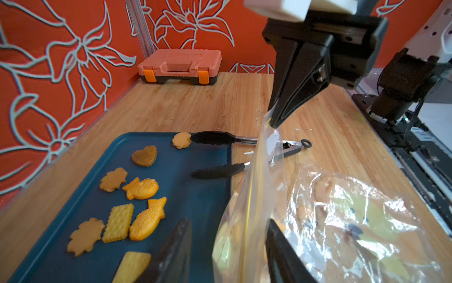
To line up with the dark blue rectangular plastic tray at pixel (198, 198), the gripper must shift left.
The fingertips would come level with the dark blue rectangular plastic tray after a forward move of 13.3 cm.
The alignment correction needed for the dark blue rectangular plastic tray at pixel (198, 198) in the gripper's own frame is 5.1 cm left and 12.1 cm down.
